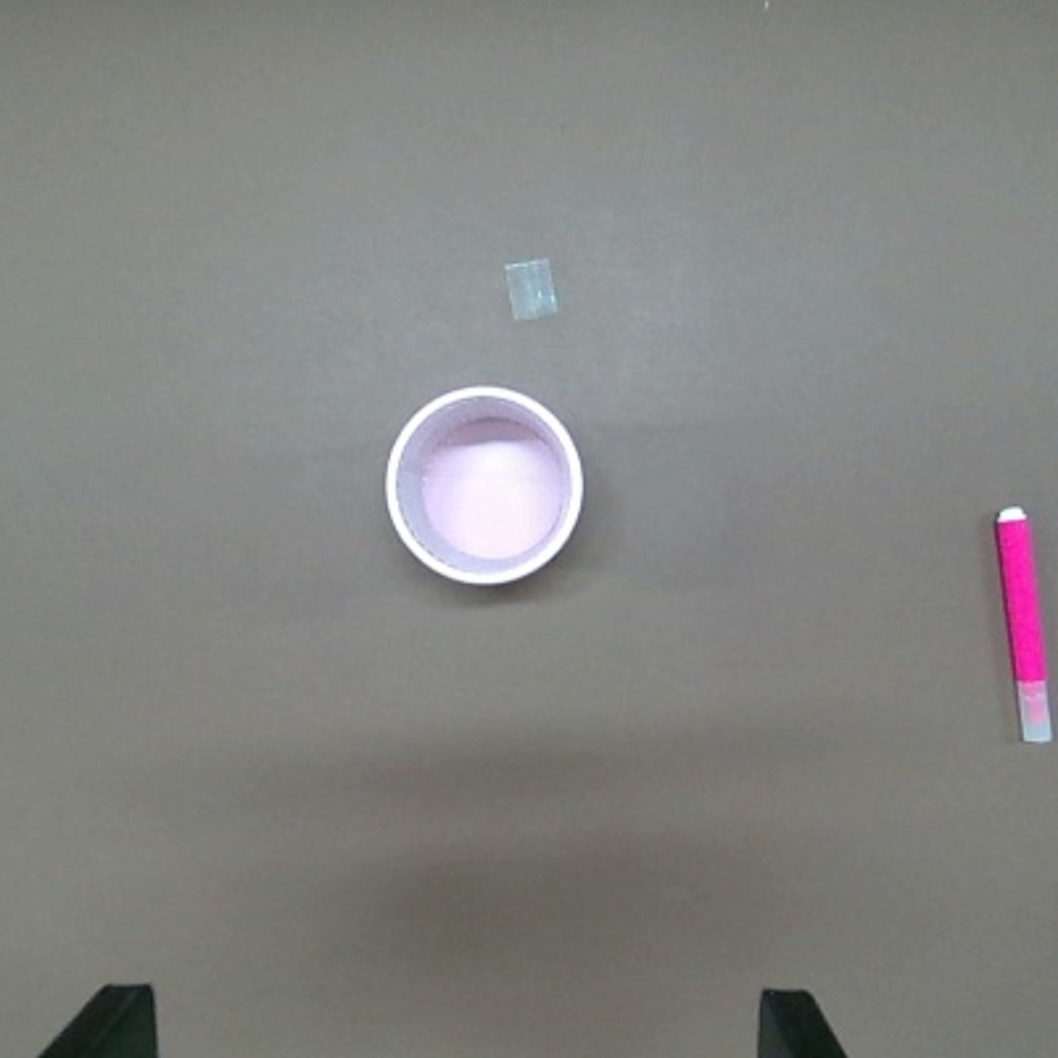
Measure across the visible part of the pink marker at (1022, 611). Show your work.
True size ≈ 13.5 cm
Edge pixels: (1011, 507), (1037, 743)
Size in the image = √((1037 - 1011)² + (743 - 507)²) = 237 px
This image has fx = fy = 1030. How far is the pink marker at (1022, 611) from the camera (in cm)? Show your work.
Depth = focal length · true size / size in the image = 1030 · 13.5 / 237 = 58.7 cm
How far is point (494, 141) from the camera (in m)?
0.542
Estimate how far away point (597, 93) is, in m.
0.538
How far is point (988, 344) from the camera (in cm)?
55.1
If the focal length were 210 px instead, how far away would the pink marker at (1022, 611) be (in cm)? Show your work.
Depth = focal length · true size / size in the image = 210 · 13.5 / 237 = 12.0 cm
